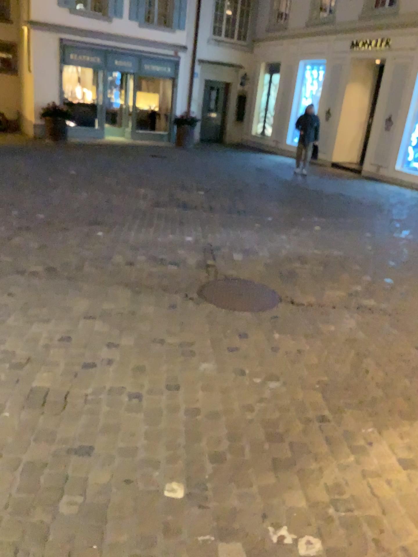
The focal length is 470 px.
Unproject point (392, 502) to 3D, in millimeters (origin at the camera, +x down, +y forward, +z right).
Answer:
(987, 2004, 787)

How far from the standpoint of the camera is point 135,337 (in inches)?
123

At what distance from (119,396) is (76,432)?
355 mm

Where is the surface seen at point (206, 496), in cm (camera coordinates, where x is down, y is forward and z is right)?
(91, 190, -1)

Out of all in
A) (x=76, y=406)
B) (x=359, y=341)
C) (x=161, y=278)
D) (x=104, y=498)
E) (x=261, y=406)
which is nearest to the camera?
(x=104, y=498)

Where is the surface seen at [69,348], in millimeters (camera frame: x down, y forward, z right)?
(471, 2908, -862)

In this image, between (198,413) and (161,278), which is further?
(161,278)

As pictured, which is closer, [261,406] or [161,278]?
[261,406]

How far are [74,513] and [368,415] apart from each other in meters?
1.60

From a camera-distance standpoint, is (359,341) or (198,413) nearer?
(198,413)

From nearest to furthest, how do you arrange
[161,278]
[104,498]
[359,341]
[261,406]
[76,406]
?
[104,498]
[76,406]
[261,406]
[359,341]
[161,278]

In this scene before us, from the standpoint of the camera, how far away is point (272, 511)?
185 centimetres

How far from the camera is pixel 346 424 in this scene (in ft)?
8.12

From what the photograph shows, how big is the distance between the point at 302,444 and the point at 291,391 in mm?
455

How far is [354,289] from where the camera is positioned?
4.39 m

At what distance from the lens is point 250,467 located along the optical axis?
82.6 inches

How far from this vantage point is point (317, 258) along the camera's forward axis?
16.1ft

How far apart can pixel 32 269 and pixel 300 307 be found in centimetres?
235

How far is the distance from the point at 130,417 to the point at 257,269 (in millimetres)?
2517

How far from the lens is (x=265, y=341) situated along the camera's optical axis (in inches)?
129

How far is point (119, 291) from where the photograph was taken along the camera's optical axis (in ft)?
12.6

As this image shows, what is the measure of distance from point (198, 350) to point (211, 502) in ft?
4.11

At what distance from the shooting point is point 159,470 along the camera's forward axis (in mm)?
2016
